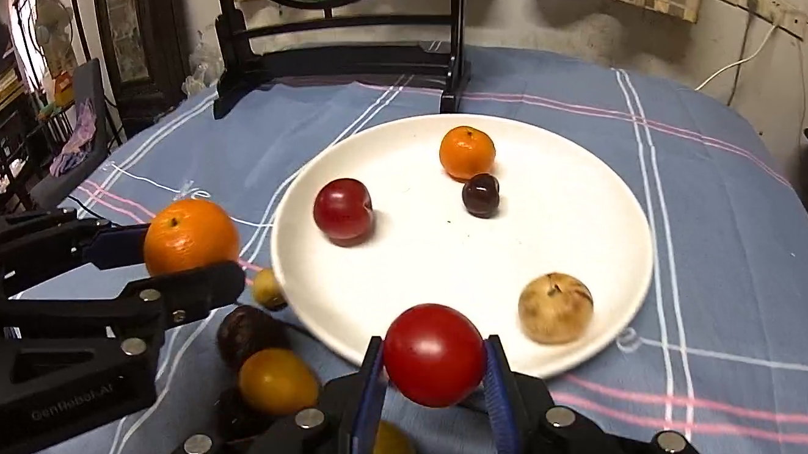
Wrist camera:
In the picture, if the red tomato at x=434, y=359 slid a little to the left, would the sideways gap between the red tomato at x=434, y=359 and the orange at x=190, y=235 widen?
no

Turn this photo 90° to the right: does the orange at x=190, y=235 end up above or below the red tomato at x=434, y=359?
above

